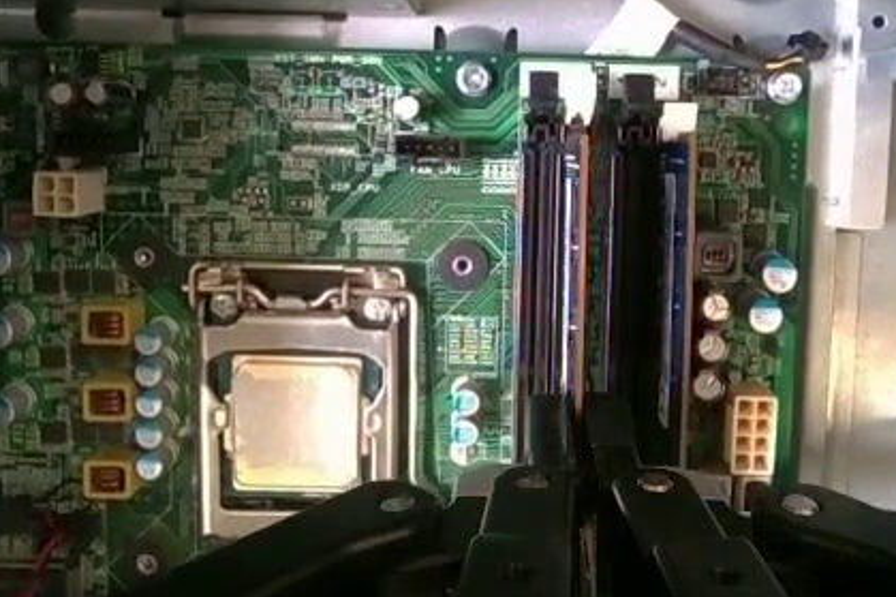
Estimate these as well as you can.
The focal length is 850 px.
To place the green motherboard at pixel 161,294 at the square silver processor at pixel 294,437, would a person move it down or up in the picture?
Down
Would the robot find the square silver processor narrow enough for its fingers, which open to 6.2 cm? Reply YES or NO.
YES
